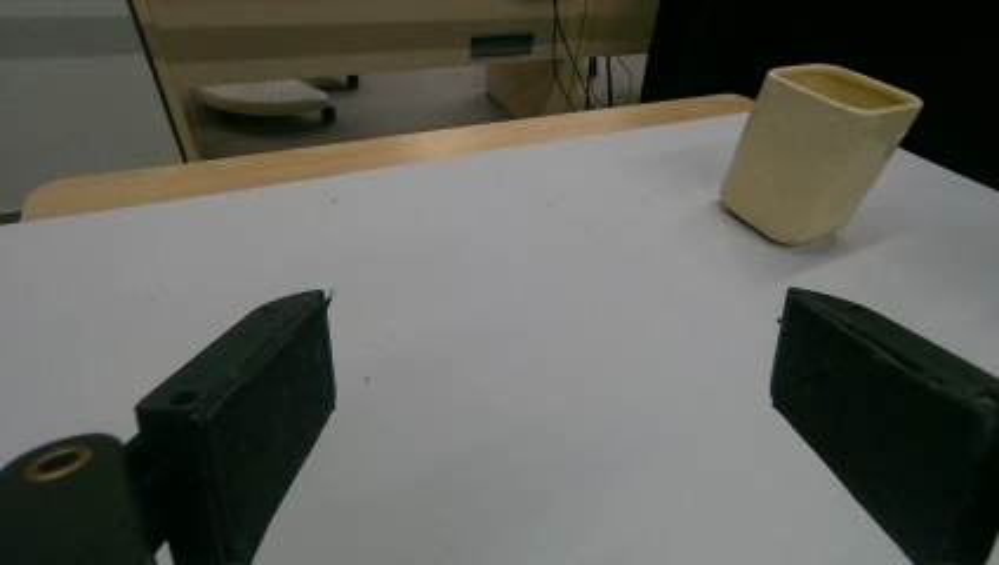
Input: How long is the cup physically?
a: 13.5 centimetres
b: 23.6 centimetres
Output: a
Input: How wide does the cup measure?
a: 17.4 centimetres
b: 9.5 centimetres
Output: b
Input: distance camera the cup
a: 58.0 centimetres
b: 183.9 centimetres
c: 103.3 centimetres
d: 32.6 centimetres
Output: d
